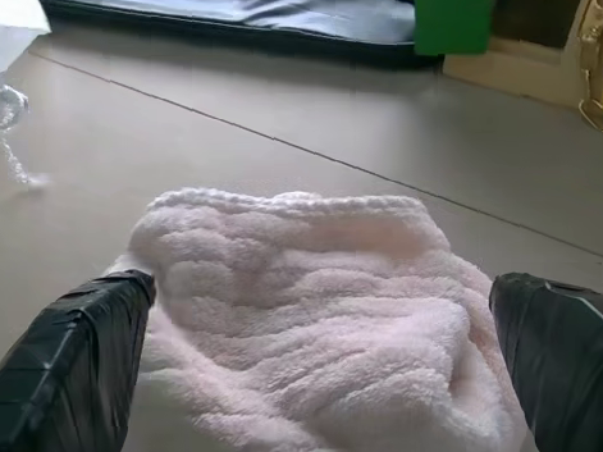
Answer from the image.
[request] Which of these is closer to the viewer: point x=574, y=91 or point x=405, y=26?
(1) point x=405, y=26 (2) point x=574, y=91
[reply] 2
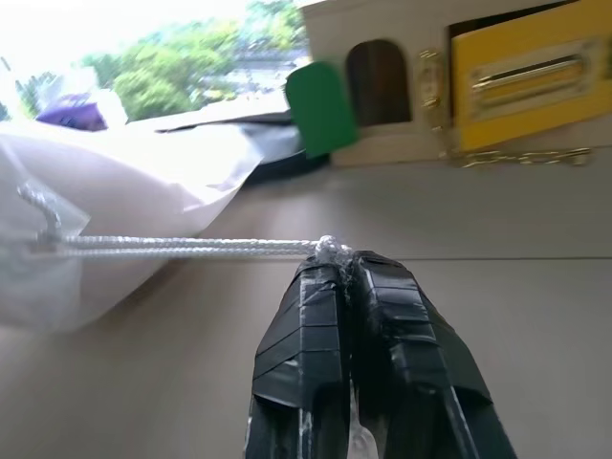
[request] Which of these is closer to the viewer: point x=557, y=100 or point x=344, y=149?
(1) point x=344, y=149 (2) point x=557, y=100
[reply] 2
